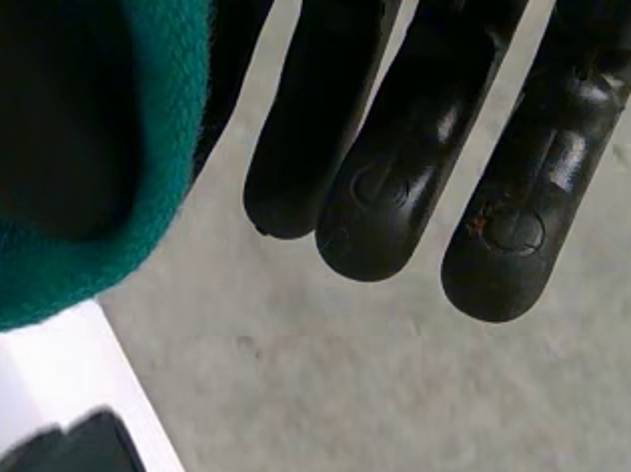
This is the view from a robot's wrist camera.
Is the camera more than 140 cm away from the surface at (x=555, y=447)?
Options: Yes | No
No
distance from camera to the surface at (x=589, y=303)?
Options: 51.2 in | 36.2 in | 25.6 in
25.6 in
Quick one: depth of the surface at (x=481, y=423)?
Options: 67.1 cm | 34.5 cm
67.1 cm
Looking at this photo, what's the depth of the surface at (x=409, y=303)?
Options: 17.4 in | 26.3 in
26.3 in
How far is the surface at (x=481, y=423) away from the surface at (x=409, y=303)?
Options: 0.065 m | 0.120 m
0.120 m
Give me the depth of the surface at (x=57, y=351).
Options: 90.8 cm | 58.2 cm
58.2 cm
